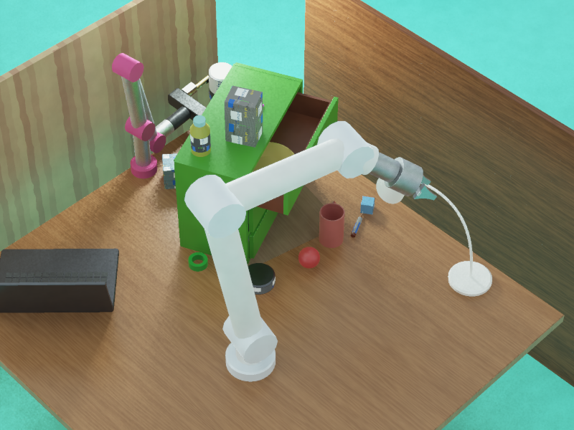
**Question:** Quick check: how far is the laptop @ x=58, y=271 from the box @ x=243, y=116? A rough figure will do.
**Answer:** 2 feet

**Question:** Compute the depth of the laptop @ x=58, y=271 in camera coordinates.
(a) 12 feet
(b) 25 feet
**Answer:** a

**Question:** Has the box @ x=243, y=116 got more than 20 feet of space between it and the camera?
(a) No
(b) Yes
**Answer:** a

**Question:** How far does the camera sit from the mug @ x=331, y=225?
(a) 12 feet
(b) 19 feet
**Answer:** a

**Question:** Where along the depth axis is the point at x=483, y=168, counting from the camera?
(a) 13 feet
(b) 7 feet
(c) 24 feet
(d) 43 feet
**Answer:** a

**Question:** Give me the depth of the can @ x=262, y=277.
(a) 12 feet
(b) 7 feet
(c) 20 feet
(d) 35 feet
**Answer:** a

